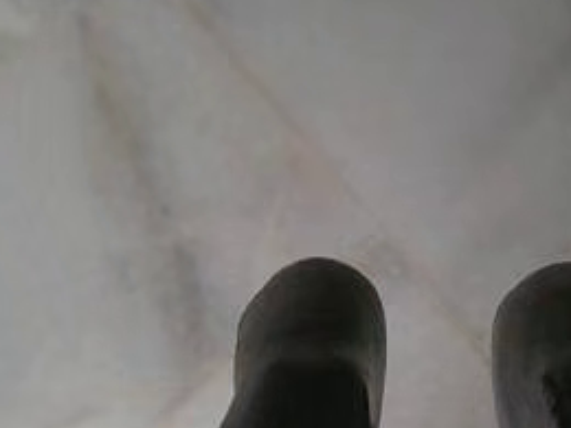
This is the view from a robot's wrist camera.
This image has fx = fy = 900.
Where along the depth axis is the spot at pixel (128, 407), counting from the camera in mm? Tell me briefly.
Maybe 663 mm.
Which has the lower depth value, the spot at pixel (225, 181) or the spot at pixel (262, 336)? Tell me briefly.
The nearer one is the spot at pixel (262, 336).
In terms of depth, which comes first from the camera: the spot at pixel (86, 409) or the spot at pixel (249, 400)? Tell me briefly.
The spot at pixel (249, 400), by the look of it.
Let me know the depth of the spot at pixel (154, 275). Answer in mm. Tell me briefly.
670 mm from the camera.
Find the depth of the spot at pixel (97, 365). Answer in mm. Tell me briefly.
Close to 672 mm.
Give an estimate of the distance between the spot at pixel (154, 275) and the spot at pixel (225, 181). Answer in mm. Tell me briefly.
Around 87 mm.
